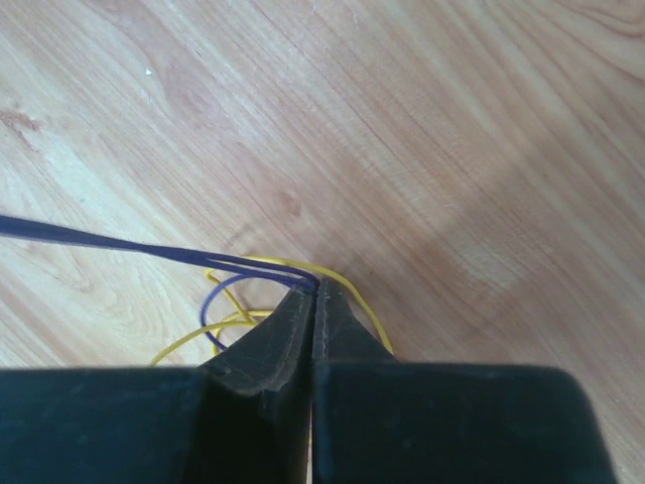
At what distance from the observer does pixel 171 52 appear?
0.14 metres

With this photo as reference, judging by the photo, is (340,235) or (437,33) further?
(340,235)

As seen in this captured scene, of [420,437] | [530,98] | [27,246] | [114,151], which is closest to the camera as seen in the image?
[420,437]

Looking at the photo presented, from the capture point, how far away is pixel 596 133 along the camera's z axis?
113 mm

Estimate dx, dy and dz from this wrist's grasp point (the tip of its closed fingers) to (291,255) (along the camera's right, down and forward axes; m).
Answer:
(-0.008, -0.012, 0.002)

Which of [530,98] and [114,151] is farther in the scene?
[114,151]

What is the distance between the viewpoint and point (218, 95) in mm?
138

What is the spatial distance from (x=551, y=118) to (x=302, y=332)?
8.7 cm

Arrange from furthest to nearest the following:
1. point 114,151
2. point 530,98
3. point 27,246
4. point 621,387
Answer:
point 27,246
point 114,151
point 621,387
point 530,98

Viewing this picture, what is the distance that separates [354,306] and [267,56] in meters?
0.09

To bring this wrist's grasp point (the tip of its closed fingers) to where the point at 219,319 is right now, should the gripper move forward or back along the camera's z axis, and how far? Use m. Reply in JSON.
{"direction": "forward", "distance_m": 0.021}

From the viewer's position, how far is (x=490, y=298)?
0.448 ft

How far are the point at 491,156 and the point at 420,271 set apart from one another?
1.64 inches

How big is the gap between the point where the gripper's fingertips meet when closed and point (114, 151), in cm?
8.8

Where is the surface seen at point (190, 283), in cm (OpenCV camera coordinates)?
(-5.0, 1.6, 16.8)

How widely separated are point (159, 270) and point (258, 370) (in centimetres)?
11.0

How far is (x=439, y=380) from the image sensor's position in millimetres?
33

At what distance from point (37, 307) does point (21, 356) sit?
3.6 cm

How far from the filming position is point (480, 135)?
0.12 m

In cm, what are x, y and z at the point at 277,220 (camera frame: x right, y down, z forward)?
(-1.5, -0.7, 14.8)

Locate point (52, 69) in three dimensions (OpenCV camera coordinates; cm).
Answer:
(-9.4, -6.1, 15.2)

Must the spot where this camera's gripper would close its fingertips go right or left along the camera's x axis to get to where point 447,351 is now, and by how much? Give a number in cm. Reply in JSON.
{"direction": "right", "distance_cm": 4.5}

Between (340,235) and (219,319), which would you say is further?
(219,319)

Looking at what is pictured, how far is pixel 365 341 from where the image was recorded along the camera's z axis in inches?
3.55

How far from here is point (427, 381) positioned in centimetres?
3.3

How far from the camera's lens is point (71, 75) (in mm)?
151

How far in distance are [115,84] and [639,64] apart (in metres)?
0.16
